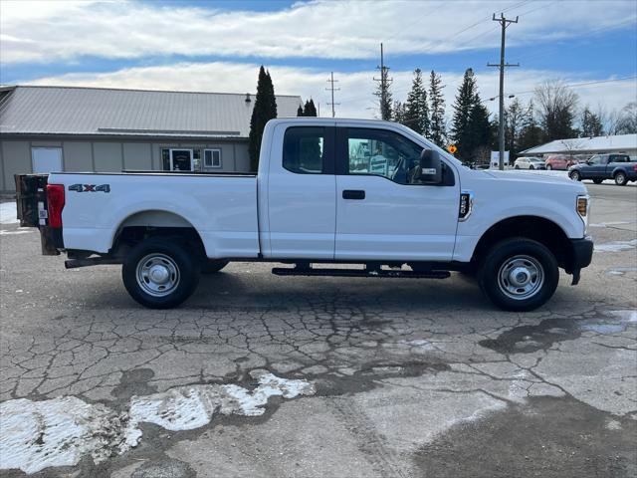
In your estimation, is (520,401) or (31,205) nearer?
(520,401)

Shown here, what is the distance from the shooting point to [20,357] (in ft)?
15.6

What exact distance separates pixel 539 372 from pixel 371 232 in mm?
2280

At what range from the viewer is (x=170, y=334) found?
539 cm

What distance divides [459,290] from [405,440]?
13.7 ft

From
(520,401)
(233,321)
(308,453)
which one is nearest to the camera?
(308,453)

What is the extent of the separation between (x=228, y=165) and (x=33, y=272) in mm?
21091

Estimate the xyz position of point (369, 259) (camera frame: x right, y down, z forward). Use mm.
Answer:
(582, 232, 6000)

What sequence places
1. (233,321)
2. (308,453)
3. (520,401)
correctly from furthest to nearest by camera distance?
(233,321)
(520,401)
(308,453)

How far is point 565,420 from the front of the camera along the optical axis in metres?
3.69

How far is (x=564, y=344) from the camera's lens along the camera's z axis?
516 centimetres

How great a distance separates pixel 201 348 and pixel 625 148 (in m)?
80.9

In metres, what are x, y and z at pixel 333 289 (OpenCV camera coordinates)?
(0.21, 0.69, 7.29)

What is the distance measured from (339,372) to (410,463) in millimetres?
1347

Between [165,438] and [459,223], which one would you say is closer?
[165,438]

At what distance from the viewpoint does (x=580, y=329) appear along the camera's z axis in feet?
18.5

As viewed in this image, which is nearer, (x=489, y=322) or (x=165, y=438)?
(x=165, y=438)

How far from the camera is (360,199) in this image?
5.84 metres

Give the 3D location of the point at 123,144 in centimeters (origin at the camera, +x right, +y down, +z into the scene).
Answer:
(-1001, -484, 2717)

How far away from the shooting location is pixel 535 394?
4.07 meters

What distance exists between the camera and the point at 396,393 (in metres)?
4.07

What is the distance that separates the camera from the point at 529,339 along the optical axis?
5.29 m

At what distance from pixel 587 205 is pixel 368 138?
2.65 m
